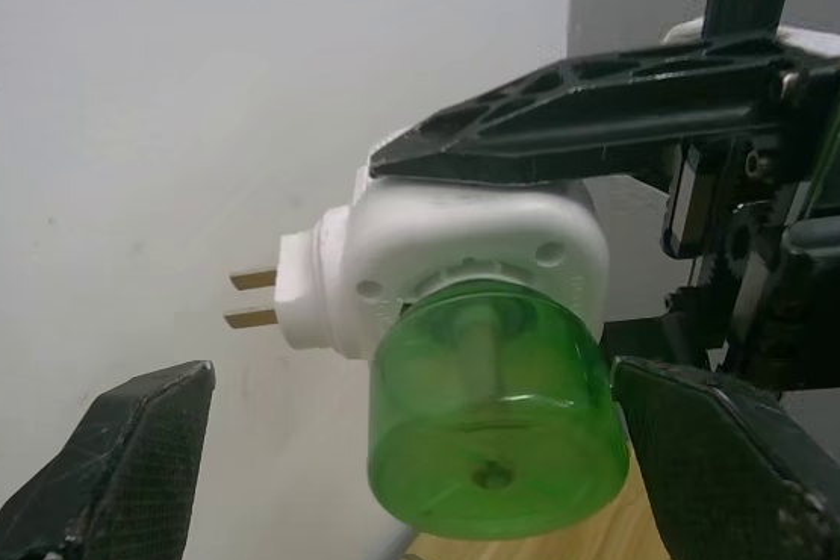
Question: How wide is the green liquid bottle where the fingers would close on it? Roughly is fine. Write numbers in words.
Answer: four centimetres

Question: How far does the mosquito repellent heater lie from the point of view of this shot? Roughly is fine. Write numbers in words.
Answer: ten centimetres

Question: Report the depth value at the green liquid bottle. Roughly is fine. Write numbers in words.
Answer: nine centimetres

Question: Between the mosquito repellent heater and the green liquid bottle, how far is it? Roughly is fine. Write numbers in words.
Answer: three centimetres

